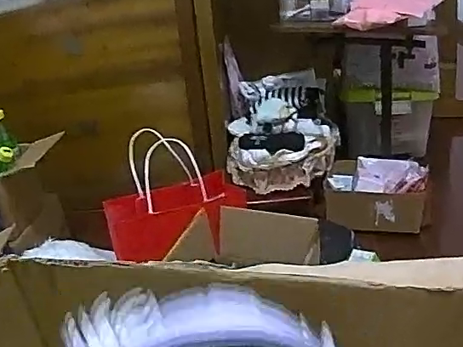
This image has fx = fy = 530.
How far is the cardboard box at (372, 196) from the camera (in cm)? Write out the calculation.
True size ≈ 25.0 cm
Opposite edges: (324, 194), (431, 199)
Apparent size = sqrt((431 - 324)^2 + (199 - 194)^2) = 107 px
Depth = focal length * true size / apparent size = 530 * 25.0 / 107 = 123.8 cm
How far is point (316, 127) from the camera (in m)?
1.254
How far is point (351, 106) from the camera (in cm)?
145.5
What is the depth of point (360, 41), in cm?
115.0
